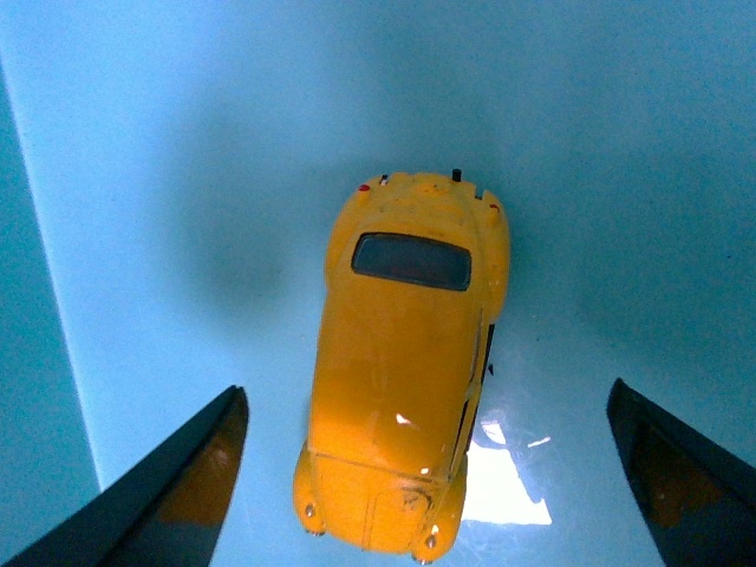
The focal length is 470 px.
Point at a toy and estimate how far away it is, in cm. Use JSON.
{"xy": [418, 248], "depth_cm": 10.2}
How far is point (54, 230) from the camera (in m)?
0.16
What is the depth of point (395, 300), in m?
0.10
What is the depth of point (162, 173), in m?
0.15
